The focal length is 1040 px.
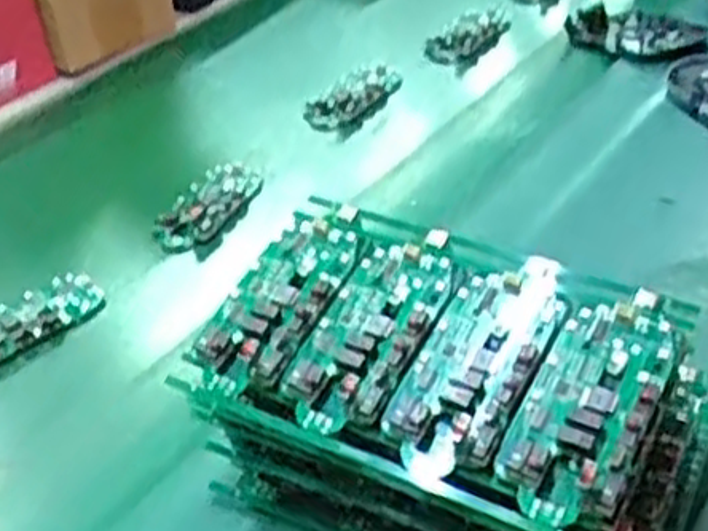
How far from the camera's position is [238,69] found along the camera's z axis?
82.5 centimetres

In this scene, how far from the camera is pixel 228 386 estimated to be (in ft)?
1.42

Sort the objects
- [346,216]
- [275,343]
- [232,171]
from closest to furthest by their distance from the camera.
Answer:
[275,343] → [346,216] → [232,171]

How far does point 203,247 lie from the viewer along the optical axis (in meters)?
0.66

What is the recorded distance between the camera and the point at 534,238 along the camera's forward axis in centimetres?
65.8

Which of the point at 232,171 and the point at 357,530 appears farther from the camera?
the point at 232,171

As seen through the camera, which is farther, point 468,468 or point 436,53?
point 436,53

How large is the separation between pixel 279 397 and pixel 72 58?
52.9cm

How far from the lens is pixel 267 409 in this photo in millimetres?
426

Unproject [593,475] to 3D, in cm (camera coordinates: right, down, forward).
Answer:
(8.4, 7.3, 36.7)

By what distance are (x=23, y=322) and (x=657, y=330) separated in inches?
13.96

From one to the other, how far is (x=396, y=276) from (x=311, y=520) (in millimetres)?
112

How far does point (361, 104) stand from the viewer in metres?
0.77

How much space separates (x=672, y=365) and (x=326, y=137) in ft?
1.35

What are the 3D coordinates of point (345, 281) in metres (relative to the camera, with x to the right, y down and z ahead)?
(-0.004, 0.007, 0.457)

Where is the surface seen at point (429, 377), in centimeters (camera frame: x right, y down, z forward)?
(3.0, 4.4, 41.5)

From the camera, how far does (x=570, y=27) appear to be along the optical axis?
0.82m

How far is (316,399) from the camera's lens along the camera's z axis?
0.42 metres

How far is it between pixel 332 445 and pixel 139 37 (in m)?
0.58

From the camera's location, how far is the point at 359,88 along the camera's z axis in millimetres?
782

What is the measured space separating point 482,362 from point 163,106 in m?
0.50

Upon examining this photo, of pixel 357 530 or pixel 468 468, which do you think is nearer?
pixel 468 468

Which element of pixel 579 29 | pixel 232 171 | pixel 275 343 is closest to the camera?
pixel 275 343
